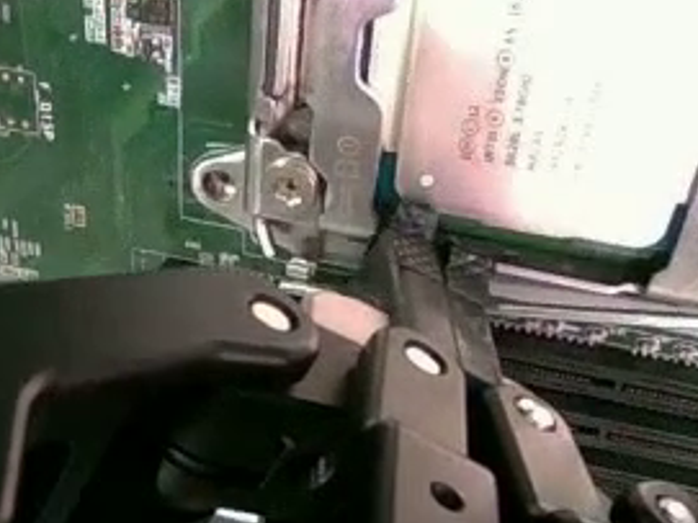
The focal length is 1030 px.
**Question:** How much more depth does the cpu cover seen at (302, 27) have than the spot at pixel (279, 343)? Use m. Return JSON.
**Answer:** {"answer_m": 0.033}

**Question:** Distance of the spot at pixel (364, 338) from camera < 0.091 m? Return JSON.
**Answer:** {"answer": false}

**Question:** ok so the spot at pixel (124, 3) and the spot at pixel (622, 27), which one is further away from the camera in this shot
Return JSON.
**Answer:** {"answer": "spot at pixel (124, 3)"}

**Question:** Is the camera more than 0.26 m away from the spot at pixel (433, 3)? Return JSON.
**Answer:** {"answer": false}

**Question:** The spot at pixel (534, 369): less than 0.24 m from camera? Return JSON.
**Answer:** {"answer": true}

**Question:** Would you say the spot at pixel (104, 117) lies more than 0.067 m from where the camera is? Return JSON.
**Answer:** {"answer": true}

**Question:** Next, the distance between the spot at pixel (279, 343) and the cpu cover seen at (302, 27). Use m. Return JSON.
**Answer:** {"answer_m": 0.052}

